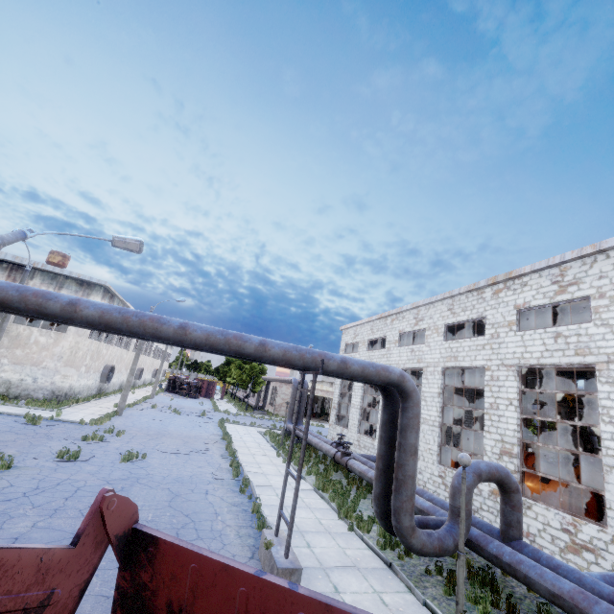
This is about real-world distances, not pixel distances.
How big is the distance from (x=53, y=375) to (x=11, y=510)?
64.6ft

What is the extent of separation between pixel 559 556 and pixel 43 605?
14.7 metres

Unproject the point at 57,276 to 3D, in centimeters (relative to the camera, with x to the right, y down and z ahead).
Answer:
(-2045, -247, 2512)

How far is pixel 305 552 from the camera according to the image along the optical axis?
8602 millimetres

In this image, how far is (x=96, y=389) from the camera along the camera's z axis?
31.4m

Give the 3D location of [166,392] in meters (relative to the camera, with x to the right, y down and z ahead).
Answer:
(-24.05, 14.69, 52.53)

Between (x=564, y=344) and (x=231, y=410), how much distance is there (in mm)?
39785

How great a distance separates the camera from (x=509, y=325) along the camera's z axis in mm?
14180

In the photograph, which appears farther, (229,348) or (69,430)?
(69,430)

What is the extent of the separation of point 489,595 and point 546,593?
1.39 meters

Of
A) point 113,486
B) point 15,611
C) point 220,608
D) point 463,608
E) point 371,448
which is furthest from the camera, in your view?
point 371,448

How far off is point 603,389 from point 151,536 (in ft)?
45.0

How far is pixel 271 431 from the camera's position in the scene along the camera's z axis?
98.9 feet

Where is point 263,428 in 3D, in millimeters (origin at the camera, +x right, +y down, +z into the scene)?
(-4412, 12267, 31031)

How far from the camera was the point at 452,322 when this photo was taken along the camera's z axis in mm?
17688

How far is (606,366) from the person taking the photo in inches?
410

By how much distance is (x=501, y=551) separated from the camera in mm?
7977

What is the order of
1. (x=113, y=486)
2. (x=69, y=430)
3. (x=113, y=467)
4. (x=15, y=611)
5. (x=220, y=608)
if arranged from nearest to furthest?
1. (x=15, y=611)
2. (x=220, y=608)
3. (x=113, y=486)
4. (x=113, y=467)
5. (x=69, y=430)

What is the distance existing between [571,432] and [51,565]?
21.6 meters

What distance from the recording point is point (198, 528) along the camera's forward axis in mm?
8867

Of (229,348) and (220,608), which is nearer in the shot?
(220,608)

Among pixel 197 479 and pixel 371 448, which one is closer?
pixel 197 479

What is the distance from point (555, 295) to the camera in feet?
41.2
